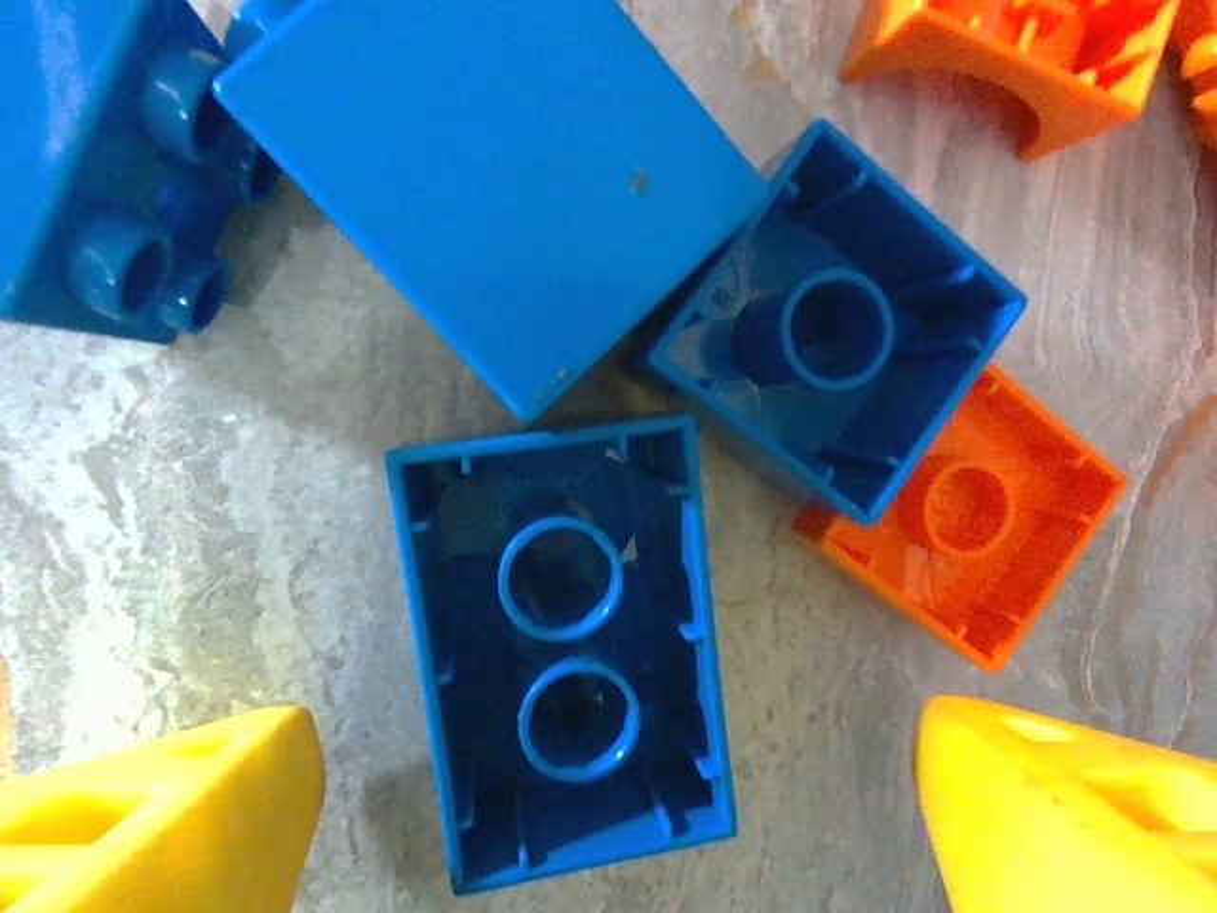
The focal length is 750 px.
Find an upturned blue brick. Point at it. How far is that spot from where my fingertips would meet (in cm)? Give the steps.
Where the fingertips would meet: pixel (619, 738), depth ≈ 9.3 cm
Upturned blue brick: pixel (565, 649), depth ≈ 8.4 cm
Ahead = object depth - fingertip depth = 8.4 - 9.3 = -0.9 cm
Right of the fingertips ≈ -0.6 cm
Down from the fingertips ≈ -1.4 cm
Total distance = √(ahead² + right² + down²) = √((-0.9)² + (-0.6)² + (-1.4)²) = 1.8 cm
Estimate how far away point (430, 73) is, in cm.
6.2
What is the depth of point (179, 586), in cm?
9.3
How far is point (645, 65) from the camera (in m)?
0.065
